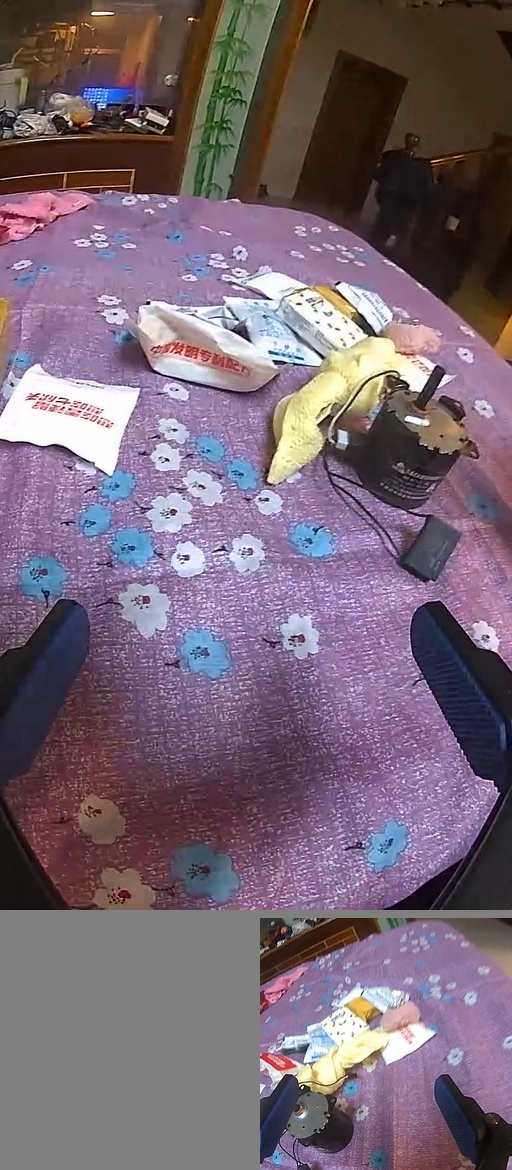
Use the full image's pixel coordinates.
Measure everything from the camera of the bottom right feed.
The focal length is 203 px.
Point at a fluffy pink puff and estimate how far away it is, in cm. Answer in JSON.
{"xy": [400, 1015], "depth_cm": 27.6}
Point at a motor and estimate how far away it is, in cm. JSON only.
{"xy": [318, 1122], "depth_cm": 17.2}
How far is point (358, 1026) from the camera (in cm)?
31.1
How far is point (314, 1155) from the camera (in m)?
0.196
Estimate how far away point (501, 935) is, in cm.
187.0
